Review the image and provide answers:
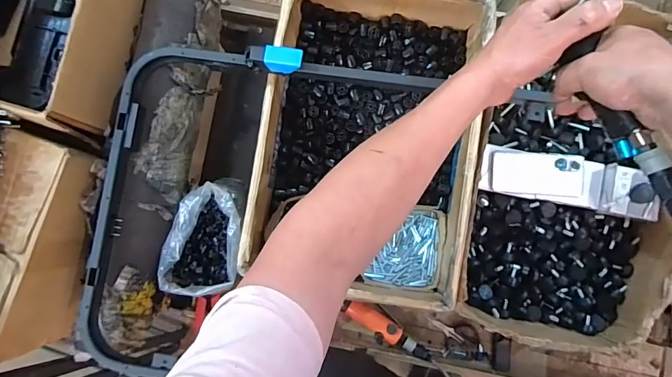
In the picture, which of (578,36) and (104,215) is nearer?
(578,36)

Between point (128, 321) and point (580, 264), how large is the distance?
787 millimetres

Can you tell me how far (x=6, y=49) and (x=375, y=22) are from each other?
77.3 centimetres

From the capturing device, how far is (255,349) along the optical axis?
0.977ft

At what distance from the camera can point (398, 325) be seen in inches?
32.11

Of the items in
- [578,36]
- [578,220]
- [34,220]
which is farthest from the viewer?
[578,220]

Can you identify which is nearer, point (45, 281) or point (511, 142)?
point (45, 281)

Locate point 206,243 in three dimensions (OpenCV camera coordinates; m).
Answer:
(-0.222, 0.094, 0.707)

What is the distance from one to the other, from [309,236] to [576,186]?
588mm

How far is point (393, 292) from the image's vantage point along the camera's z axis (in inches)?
29.37

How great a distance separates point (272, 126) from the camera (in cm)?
69.5

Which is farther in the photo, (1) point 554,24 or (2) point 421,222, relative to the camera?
(2) point 421,222

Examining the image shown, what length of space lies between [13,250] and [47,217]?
0.232 ft

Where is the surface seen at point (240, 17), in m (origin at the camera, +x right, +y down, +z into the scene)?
(-0.211, -0.378, 0.911)

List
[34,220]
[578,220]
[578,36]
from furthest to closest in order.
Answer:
1. [578,220]
2. [34,220]
3. [578,36]

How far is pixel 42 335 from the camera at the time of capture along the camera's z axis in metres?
0.70

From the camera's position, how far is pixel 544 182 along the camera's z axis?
748 mm

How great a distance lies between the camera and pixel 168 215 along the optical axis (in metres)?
0.69

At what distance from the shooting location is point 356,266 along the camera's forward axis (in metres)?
0.40

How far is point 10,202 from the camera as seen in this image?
24.77 inches

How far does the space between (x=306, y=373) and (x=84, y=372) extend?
697mm

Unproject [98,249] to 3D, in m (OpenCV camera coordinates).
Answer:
(-0.355, 0.091, 0.615)

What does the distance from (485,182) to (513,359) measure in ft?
1.25
